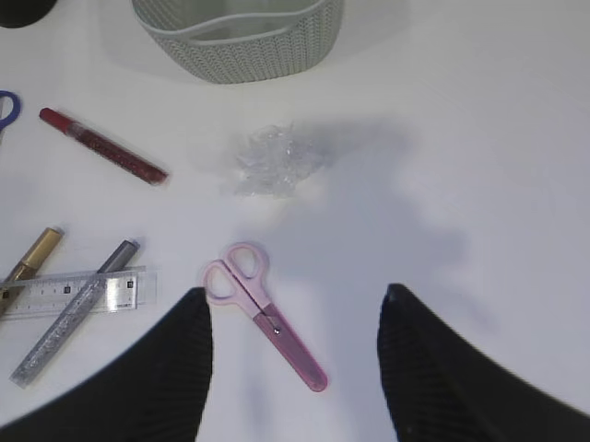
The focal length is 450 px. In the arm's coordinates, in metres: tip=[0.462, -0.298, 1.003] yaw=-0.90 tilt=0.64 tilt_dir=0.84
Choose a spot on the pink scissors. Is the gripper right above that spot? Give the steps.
Pink scissors: at (265, 316)
Going straight down, the gripper lands at: (324, 297)
Gap right in the image ≈ -0.043 m
Gap up in the image ≈ -0.013 m
Image right, in the arm's axes = (cos(yaw), sin(yaw)) = (cos(-0.90), sin(-0.90)) = (0.622, -0.783)
Image up, in the arm's axes = (-sin(yaw), cos(yaw)) = (0.783, 0.622)
Move = gap right × image right + gap up × image up = -0.043 × (0.622, -0.783) + (-0.013) × (0.783, 0.622) = (-0.037, 0.026) m
New position = tip + move = (0.462, -0.298) + (-0.037, 0.026) = (0.425, -0.272) m
Length of the move = √((-0.037)² + 0.026²) = 0.045 m
Lined up (within 0.02 m)? 0.045 ≥ 0.02, so no
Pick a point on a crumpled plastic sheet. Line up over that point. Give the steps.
Crumpled plastic sheet: at (272, 161)
Going straight down, the gripper lands at: (324, 297)
Gap right in the image ≈ -0.041 m
Gap up in the image ≈ 0.109 m
Image right, in the arm's axes = (cos(yaw), sin(yaw)) = (cos(-0.90), sin(-0.90)) = (0.622, -0.783)
Image up, in the arm's axes = (-sin(yaw), cos(yaw)) = (0.783, 0.622)
Move = gap right × image right + gap up × image up = -0.041 × (0.622, -0.783) + 0.109 × (0.783, 0.622) = (0.060, 0.100) m
New position = tip + move = (0.462, -0.298) + (0.060, 0.100) = (0.522, -0.198) m
Length of the move = √(0.060² + 0.100²) = 0.117 m
Lined up already (within 0.02 m)? 0.117 ≥ 0.02, so no
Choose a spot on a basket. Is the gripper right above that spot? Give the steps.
Basket: at (241, 41)
Going straight down, the gripper lands at: (324, 297)
Gap right in the image ≈ -0.053 m
Gap up in the image ≈ 0.175 m
Image right, in the arm's axes = (cos(yaw), sin(yaw)) = (cos(-0.90), sin(-0.90)) = (0.622, -0.783)
Image up, in the arm's axes = (-sin(yaw), cos(yaw)) = (0.783, 0.622)
Move = gap right × image right + gap up × image up = -0.053 × (0.622, -0.783) + 0.175 × (0.783, 0.622) = (0.104, 0.150) m
New position = tip + move = (0.462, -0.298) + (0.104, 0.150) = (0.566, -0.148) m
Length of the move = √(0.104² + 0.150²) = 0.183 m
Lined up (within 0.02 m)? 0.183 ≥ 0.02, so no
